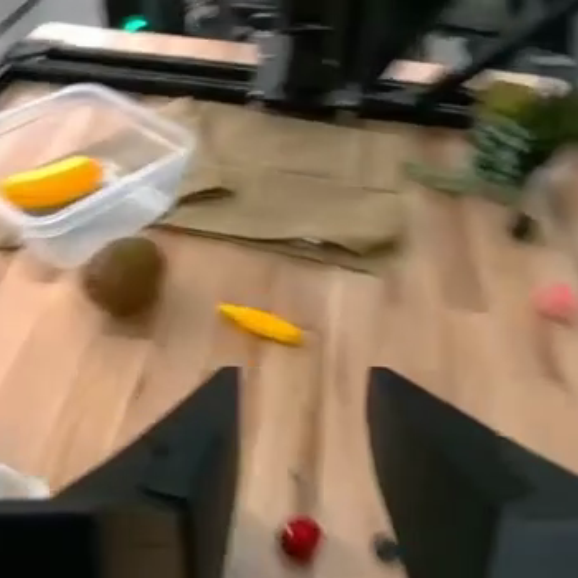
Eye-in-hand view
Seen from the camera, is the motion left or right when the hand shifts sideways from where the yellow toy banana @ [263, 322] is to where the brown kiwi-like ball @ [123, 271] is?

left

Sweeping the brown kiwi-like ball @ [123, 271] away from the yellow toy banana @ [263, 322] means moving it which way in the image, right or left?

left

